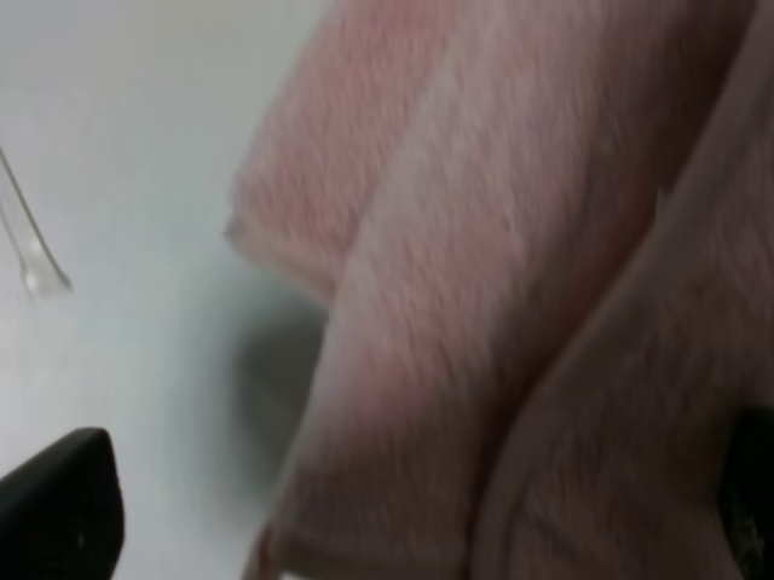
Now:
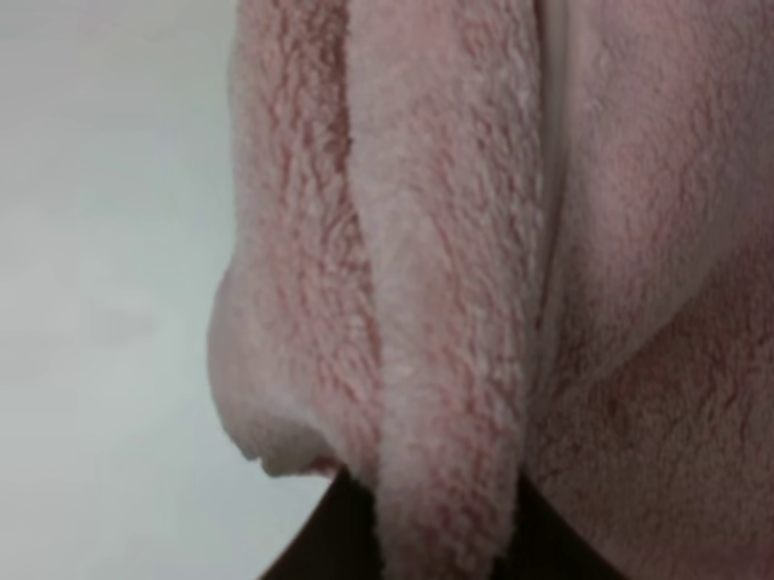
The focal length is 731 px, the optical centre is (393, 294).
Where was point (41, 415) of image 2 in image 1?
out of view
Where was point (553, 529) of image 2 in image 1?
on the gripper
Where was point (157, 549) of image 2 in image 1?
out of view
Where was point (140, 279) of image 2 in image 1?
out of view
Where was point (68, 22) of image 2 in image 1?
out of view
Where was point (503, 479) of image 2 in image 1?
on the gripper
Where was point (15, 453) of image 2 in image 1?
out of view
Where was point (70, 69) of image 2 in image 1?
out of view
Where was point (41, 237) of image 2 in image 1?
out of view
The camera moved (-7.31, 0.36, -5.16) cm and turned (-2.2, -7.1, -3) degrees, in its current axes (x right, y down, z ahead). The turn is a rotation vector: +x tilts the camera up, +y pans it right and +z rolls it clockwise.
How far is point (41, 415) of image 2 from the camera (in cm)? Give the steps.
Match in image 1: out of view, so can't triangulate
Depth ≈ 21.1 cm
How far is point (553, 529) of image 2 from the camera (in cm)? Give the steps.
Match in image 1: it moves with the camera, so can't triangulate
Depth ≈ 8.7 cm
